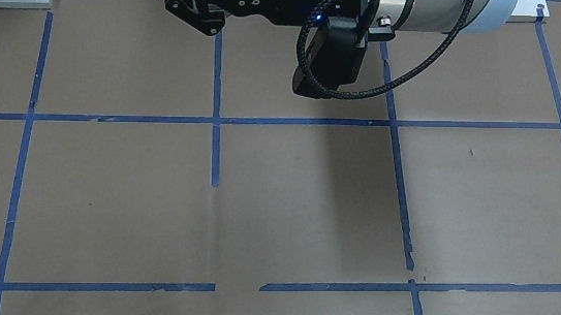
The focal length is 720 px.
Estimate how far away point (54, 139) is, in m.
0.94
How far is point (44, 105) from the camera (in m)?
0.97
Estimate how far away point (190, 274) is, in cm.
86.0
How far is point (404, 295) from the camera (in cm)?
85.9
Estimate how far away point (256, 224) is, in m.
0.90
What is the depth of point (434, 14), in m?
0.59
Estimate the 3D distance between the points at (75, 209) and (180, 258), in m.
0.15
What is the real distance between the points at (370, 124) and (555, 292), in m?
0.32
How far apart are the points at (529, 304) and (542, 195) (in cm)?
15.6
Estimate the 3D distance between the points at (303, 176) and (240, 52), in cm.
21.9
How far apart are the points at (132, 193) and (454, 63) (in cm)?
49.4
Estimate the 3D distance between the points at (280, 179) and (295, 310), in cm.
17.8
